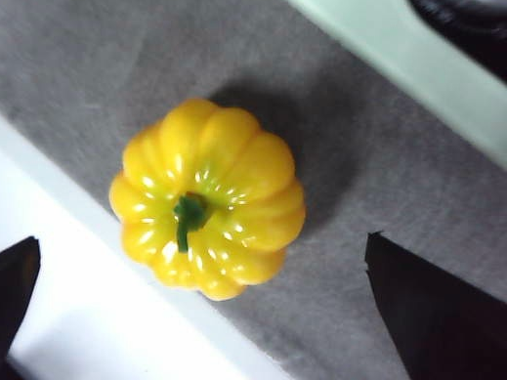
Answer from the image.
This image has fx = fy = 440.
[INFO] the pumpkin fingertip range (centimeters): 4.7
